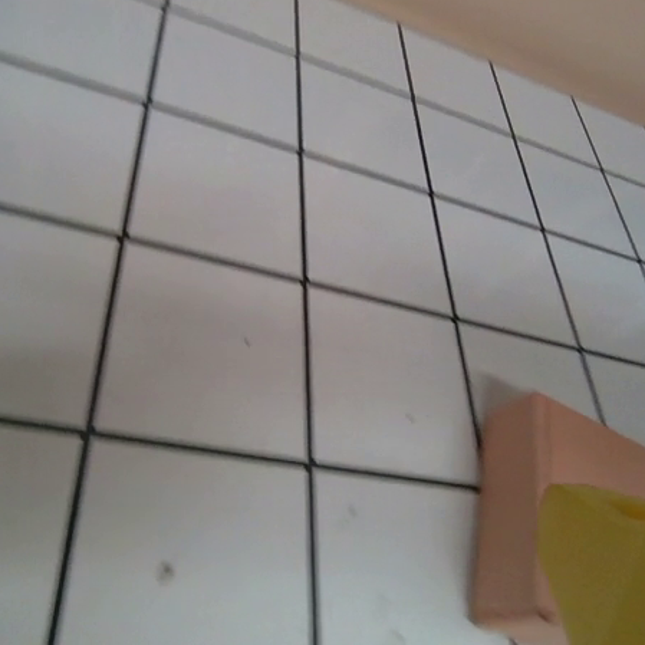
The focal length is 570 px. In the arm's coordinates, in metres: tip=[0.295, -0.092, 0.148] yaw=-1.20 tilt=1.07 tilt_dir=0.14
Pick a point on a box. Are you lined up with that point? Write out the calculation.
Box: at (509, 516)
Spot straight below the gripper: (101, 589)
Error right in the picture ≈ 0.178 m
Error up in the picture ≈ 0.035 m
Picture right, in the arm's axes = (cos(yaw), sin(yaw)) = (cos(-1.20), sin(-1.20)) = (0.362, -0.932)
Picture up, in the arm's axes = (-sin(yaw), cos(yaw)) = (0.932, 0.362)
Move = error right × picture right + error up × picture up = 0.178 × (0.362, -0.932) + 0.035 × (0.932, 0.362) = (0.097, -0.153) m
Goal = tip + move = (0.295, -0.092) + (0.097, -0.153) = (0.392, -0.245) m
Distance to move = √(0.097² + (-0.153)²) = 0.181 m
Lined up (within 0.02 m)? 0.181 ≥ 0.02, so no
